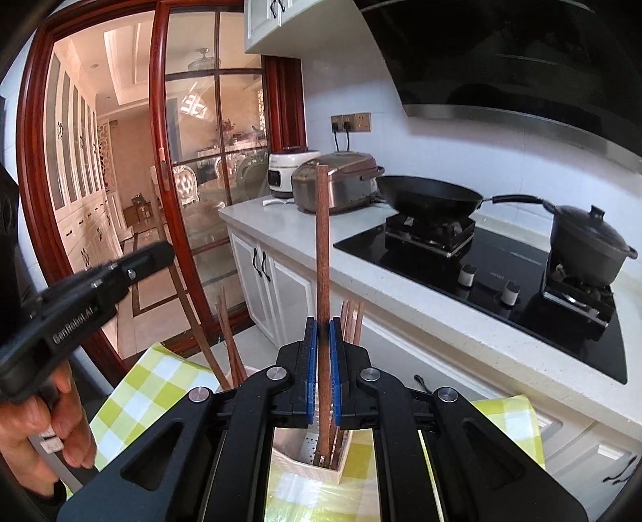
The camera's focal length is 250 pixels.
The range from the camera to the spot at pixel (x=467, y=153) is 0.719 metres.
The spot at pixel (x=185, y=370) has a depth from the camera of 0.415 metres.
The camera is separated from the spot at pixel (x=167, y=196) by 1.040 metres.
